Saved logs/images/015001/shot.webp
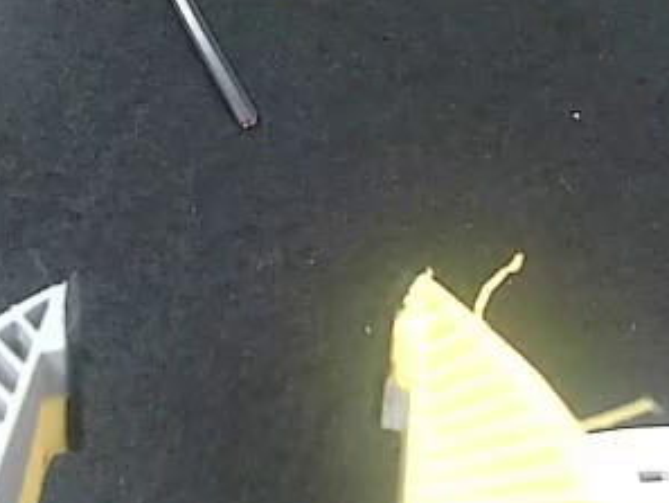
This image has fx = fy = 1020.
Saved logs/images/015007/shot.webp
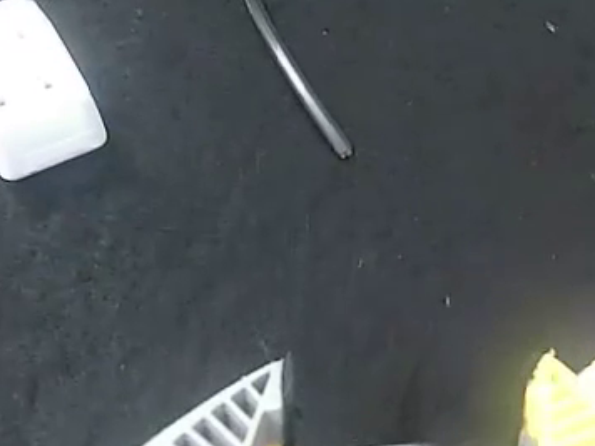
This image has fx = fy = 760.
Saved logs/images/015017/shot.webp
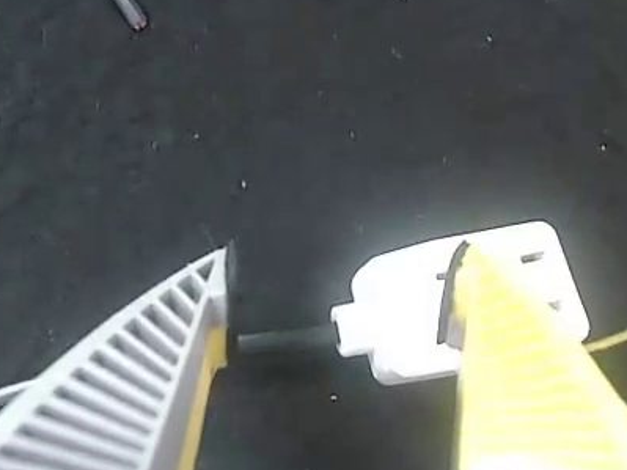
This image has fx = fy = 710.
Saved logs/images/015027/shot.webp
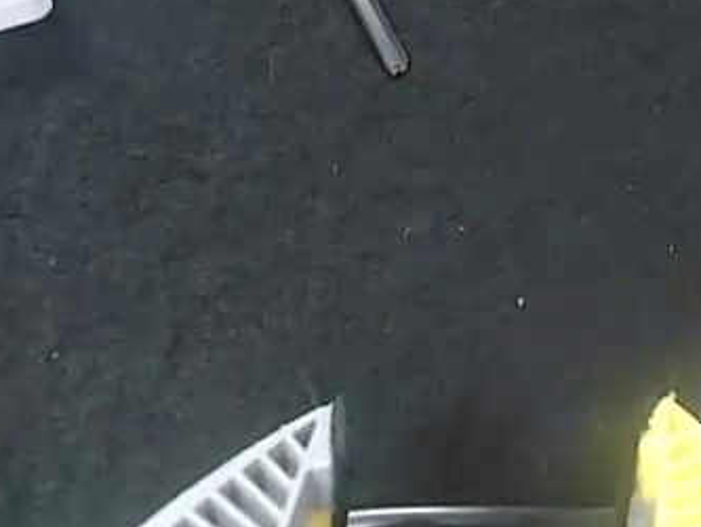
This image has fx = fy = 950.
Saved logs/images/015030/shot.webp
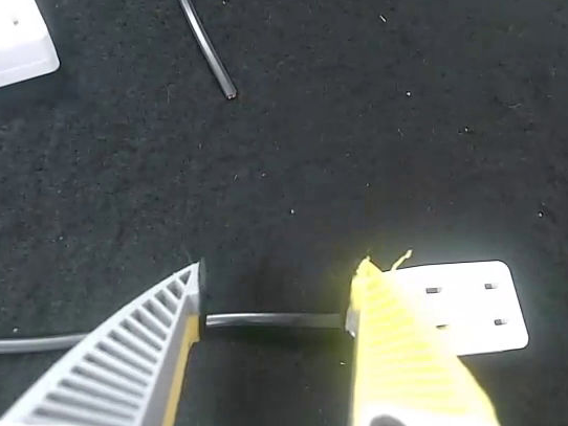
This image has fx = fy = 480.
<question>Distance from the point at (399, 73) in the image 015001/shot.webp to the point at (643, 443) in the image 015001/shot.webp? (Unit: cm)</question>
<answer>Between the point at (643, 443) in the image 015001/shot.webp and the point at (399, 73) in the image 015001/shot.webp, the distance is 10.1 centimeters.</answer>
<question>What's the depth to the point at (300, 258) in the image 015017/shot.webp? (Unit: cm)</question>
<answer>Looking through the camera, the point at (300, 258) in the image 015017/shot.webp is about 17.9 centimeters away.</answer>
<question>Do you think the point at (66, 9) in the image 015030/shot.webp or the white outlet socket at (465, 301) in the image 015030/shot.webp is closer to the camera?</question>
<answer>Measured from the camera, the closer of the point at (66, 9) in the image 015030/shot.webp and the white outlet socket at (465, 301) in the image 015030/shot.webp is the white outlet socket at (465, 301) in the image 015030/shot.webp.</answer>
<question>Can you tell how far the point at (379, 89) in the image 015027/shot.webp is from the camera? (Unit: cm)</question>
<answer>The distance between the lens and the point at (379, 89) in the image 015027/shot.webp is 19.5 centimeters.</answer>
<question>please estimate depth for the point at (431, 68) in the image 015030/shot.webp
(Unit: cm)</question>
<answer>The point at (431, 68) in the image 015030/shot.webp sits 22.2 centimeters from the camera.</answer>
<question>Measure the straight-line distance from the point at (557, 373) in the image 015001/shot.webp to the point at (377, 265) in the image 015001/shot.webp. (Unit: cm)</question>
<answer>Straight-line distance, the point at (557, 373) in the image 015001/shot.webp to the point at (377, 265) in the image 015001/shot.webp: 4.1 centimeters.</answer>
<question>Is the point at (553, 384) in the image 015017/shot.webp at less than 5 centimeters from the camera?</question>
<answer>no</answer>
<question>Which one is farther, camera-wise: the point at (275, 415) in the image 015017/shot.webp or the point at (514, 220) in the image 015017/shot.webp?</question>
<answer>Measured from the camera, the farther of the point at (275, 415) in the image 015017/shot.webp and the point at (514, 220) in the image 015017/shot.webp is the point at (514, 220) in the image 015017/shot.webp.</answer>
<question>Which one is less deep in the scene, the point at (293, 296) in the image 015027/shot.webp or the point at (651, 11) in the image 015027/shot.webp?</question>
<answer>Looking at the point at (293, 296) in the image 015027/shot.webp and the point at (651, 11) in the image 015027/shot.webp, what sits nearer the lens is the point at (293, 296) in the image 015027/shot.webp.</answer>
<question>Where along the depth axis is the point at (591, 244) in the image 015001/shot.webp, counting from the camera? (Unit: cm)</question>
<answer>The point at (591, 244) in the image 015001/shot.webp is at a depth of 23.3 centimeters.</answer>
